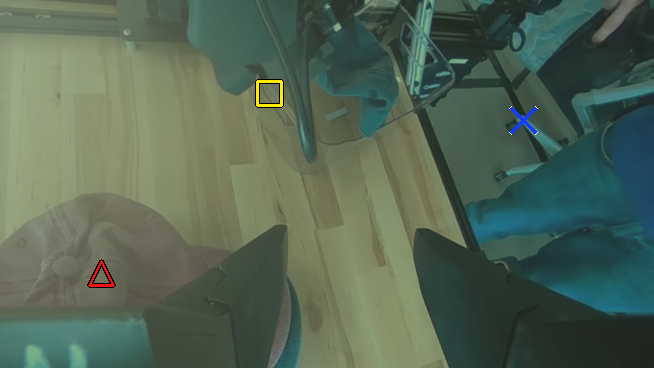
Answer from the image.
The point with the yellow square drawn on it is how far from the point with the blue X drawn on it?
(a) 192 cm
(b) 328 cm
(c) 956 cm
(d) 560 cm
(a)
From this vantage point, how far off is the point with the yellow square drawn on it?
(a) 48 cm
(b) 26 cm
(a)
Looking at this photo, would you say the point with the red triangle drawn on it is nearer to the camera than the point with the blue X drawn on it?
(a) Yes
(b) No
(a)
